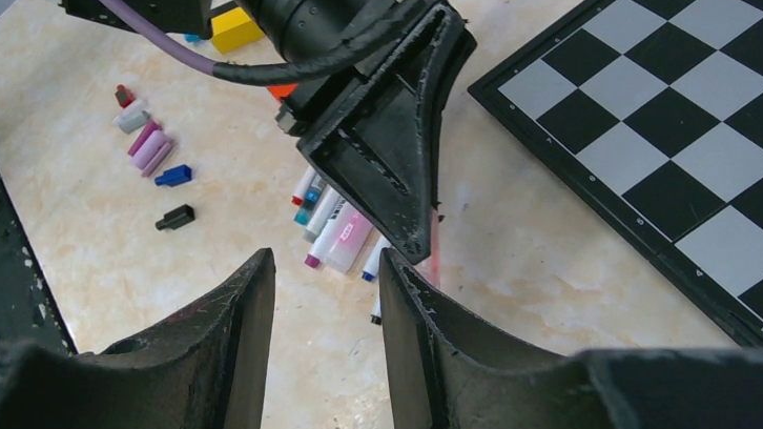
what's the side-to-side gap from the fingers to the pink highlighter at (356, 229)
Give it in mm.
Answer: It's 16 millimeters to the right.
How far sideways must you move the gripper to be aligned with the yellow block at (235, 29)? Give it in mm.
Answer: My estimate is 96 millimeters to the left.
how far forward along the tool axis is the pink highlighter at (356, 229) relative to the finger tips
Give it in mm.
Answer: 109 millimeters along the approach axis.
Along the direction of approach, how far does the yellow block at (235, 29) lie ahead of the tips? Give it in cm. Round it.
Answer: Around 33 centimeters forward.
